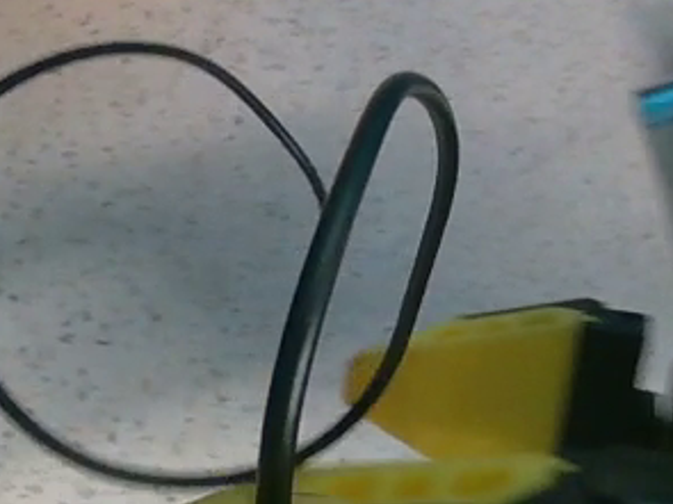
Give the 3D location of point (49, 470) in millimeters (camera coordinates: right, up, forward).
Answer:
(-87, -66, 265)

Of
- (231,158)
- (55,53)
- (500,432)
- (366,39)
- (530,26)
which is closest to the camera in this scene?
(500,432)

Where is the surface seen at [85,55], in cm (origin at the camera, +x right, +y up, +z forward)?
(-9.0, 7.1, 31.1)

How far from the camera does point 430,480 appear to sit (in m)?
0.154

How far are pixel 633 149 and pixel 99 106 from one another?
293mm

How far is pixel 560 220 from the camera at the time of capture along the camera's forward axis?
0.429 metres

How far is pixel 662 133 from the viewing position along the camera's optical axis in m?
0.154

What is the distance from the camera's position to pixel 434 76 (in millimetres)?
410

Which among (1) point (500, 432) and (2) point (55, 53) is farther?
(2) point (55, 53)

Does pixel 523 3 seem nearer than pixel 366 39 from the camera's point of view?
No

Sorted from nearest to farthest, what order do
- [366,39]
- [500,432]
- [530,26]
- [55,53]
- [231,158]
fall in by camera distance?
[500,432] < [55,53] < [231,158] < [366,39] < [530,26]

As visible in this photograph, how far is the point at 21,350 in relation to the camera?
270mm

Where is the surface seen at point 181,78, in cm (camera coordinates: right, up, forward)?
(-5.9, 6.6, 33.2)

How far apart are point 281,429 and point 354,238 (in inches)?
10.75

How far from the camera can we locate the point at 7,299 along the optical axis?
272 mm

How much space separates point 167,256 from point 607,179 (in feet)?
0.817

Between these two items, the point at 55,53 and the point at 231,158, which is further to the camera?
the point at 231,158

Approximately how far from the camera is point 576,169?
447 mm

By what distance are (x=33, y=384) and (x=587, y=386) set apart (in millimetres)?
161

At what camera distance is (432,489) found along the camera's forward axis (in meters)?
0.150

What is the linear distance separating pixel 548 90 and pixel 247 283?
0.211 m

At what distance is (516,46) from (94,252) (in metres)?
0.253

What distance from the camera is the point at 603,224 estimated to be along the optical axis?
17.54 inches
